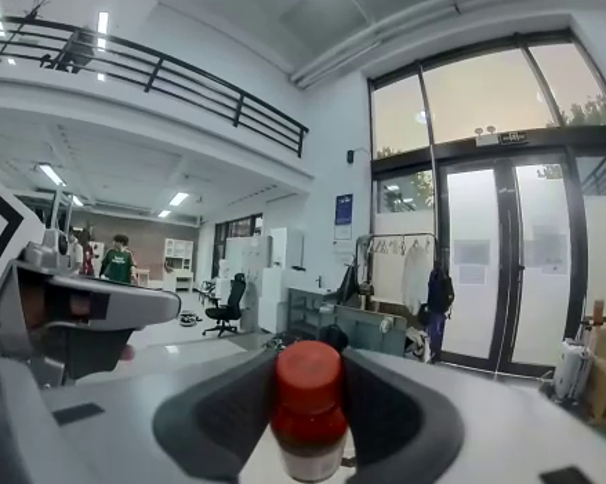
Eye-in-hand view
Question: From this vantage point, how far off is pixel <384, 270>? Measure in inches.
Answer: 103.5 in from the camera.

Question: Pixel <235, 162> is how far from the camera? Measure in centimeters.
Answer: Looks like 257.6 cm.

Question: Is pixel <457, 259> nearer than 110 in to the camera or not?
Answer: Yes.

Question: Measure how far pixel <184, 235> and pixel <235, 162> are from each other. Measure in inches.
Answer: It comes to 144.6 in.

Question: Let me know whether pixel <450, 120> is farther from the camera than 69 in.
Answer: Yes.

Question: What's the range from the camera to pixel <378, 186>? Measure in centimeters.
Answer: It's roughly 295.6 cm from the lens.

